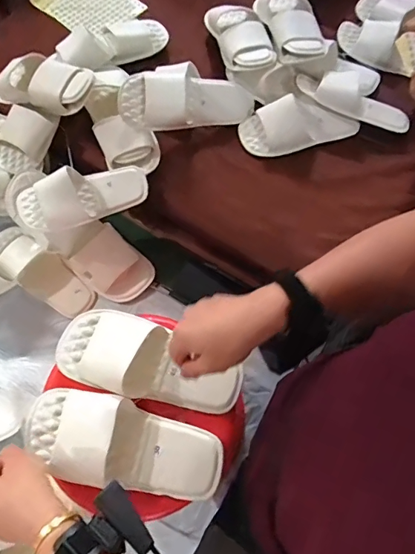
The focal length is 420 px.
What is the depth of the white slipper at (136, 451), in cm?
48.5
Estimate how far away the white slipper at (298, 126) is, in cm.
80.4
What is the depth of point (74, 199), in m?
0.731
